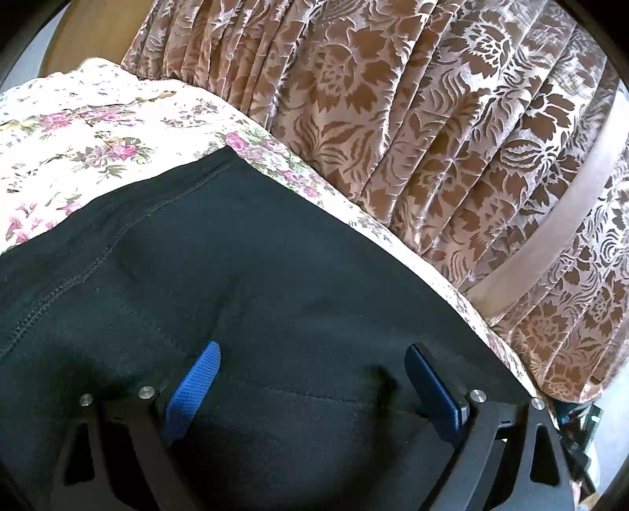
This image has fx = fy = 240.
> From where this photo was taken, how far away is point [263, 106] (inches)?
14.5 inches
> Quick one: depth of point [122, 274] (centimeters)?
9.4 centimeters
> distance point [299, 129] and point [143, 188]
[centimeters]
34.4 centimeters
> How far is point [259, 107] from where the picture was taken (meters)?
0.371 meters
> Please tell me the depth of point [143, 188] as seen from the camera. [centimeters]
13.7 centimeters
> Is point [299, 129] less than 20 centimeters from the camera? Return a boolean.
false
